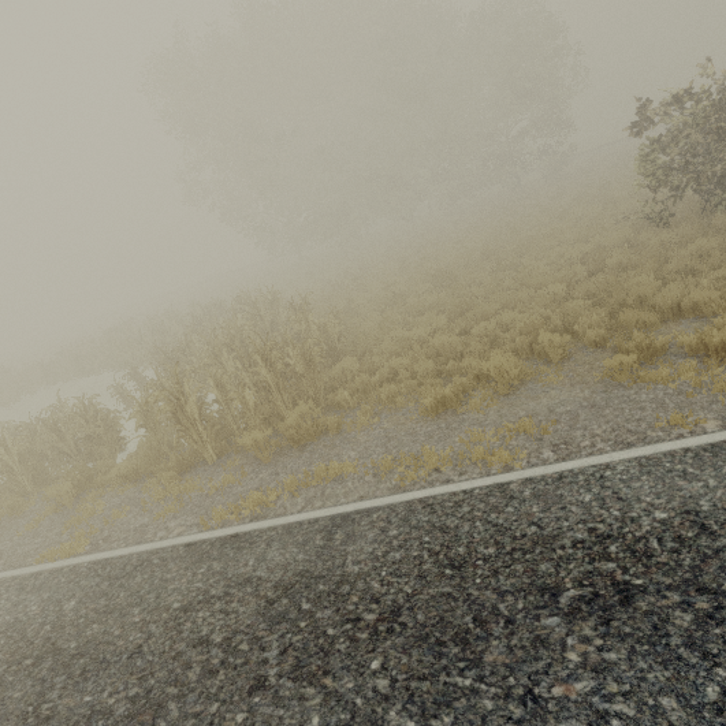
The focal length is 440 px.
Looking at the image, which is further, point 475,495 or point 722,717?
point 475,495

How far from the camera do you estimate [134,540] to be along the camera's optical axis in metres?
6.41

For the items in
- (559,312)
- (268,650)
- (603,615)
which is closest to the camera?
(603,615)

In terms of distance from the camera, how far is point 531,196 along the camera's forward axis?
27669mm

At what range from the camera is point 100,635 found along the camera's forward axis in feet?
14.8

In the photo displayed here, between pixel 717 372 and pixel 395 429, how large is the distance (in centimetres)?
442

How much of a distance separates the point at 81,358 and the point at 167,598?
2273cm

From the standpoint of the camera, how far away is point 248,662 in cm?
369

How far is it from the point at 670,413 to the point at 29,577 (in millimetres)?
9086

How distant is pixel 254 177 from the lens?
3083cm

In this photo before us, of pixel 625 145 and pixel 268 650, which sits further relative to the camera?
pixel 625 145

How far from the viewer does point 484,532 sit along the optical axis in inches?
172

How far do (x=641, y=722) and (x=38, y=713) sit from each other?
4.95 m

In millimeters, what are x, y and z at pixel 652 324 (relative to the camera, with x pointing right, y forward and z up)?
(5052, 7989, 648)

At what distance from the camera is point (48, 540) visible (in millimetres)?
7286

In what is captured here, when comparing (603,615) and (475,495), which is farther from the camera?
(475,495)

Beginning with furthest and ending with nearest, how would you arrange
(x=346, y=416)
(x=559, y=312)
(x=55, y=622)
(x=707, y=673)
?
(x=559, y=312) > (x=346, y=416) > (x=55, y=622) > (x=707, y=673)

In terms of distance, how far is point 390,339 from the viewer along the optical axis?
10.9m

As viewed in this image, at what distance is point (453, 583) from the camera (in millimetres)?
3889

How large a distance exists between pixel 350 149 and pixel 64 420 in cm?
2950

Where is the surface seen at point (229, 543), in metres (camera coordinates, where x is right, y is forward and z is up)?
(-1.73, 5.45, -2.33)
